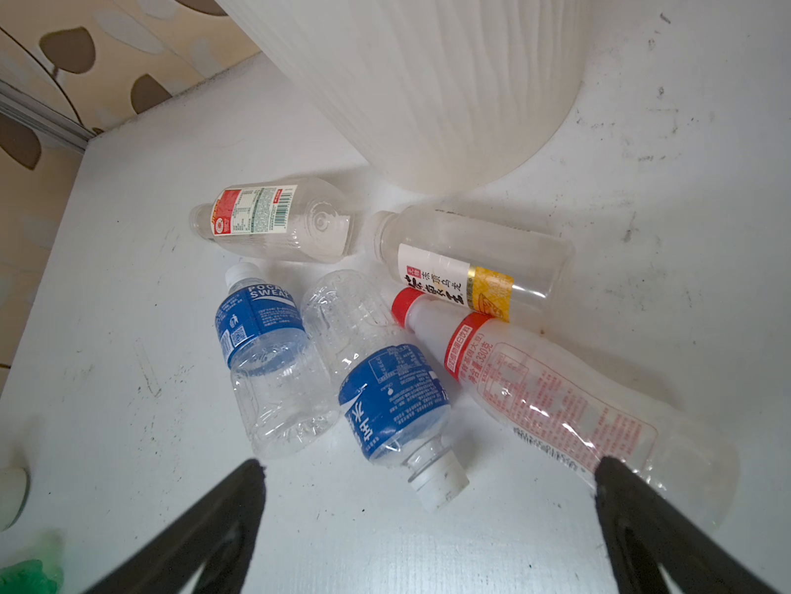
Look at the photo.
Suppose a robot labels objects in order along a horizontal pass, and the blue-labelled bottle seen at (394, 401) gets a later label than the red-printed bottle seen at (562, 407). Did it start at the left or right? right
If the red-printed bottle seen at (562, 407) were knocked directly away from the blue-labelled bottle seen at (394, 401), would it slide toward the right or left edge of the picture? right
